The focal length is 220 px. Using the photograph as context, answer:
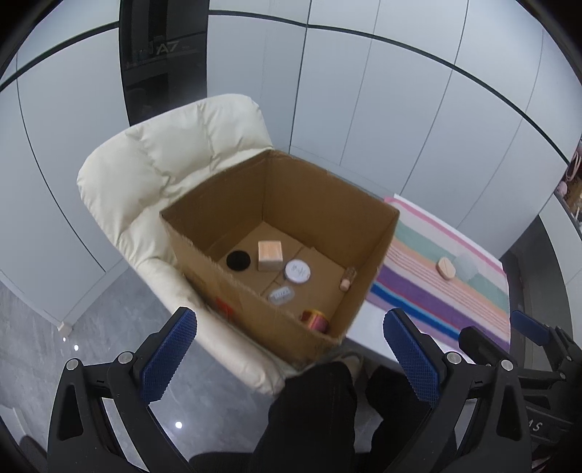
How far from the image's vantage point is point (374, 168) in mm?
1336

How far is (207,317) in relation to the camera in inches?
12.37

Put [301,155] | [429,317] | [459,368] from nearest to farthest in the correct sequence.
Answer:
[459,368], [429,317], [301,155]

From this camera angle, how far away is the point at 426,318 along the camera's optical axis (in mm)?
424

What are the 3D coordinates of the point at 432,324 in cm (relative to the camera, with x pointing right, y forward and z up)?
(32.8, 41.4, -17.9)

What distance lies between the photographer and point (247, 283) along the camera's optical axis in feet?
1.553

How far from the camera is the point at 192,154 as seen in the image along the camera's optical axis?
46.3cm

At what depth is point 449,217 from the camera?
1188 millimetres

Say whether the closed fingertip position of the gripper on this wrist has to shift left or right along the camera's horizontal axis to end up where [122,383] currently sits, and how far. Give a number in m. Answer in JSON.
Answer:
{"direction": "left", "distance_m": 0.055}

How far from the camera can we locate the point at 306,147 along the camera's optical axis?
154.4 cm

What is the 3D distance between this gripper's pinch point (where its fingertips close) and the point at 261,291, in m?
0.345

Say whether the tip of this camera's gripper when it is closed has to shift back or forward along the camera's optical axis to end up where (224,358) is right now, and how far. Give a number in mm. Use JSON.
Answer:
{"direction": "forward", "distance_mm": 143}

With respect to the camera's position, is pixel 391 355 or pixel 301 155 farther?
pixel 301 155

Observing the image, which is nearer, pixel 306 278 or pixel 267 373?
pixel 267 373

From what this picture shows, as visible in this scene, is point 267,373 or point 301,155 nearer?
point 267,373

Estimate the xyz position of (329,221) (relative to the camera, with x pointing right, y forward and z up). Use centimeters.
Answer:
(8.6, 47.2, 5.4)

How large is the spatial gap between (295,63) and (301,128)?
0.493 metres

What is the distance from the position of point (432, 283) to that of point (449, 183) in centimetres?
96.6

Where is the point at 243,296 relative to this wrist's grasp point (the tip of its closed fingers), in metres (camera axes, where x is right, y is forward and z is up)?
(-0.054, 0.126, -0.024)

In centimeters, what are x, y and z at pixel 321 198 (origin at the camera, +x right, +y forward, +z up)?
(6.5, 44.6, 9.8)

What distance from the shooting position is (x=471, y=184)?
0.966 m

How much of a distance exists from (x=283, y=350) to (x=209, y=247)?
266mm

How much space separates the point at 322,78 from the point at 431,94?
0.675m

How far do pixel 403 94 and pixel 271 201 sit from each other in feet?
3.508

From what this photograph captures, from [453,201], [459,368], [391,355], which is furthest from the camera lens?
[453,201]

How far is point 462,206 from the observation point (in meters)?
1.088

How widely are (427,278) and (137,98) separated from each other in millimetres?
1083
